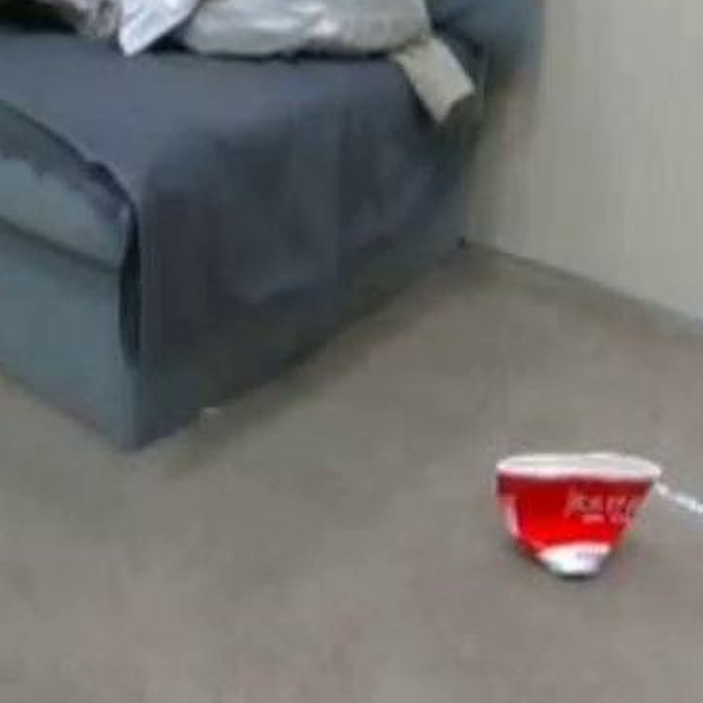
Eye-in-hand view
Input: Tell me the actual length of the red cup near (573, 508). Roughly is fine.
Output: 129 mm.
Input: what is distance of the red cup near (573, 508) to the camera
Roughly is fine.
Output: 910 mm.
